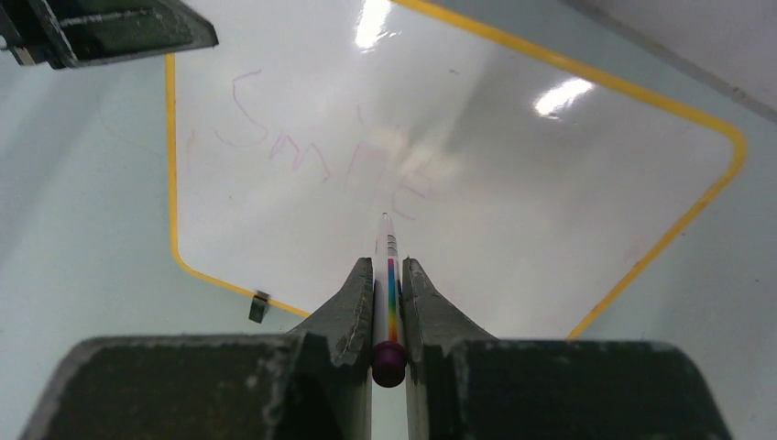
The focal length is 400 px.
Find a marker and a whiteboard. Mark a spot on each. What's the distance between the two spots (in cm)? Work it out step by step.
Marker: at (389, 355), depth ~ 8.7 cm
Whiteboard: at (363, 109), depth ~ 24.6 cm
Difference across the image ~ 10.1 cm
Depth difference = 24.6 - 8.7 = 15.9 cm
Total distance = sqrt(difference across the image**2 + depth difference**2) = sqrt(10.1**2 + 15.9**2) = 18.8 cm
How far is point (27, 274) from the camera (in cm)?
37.6
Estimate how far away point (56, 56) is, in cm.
22.7
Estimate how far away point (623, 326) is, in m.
0.416
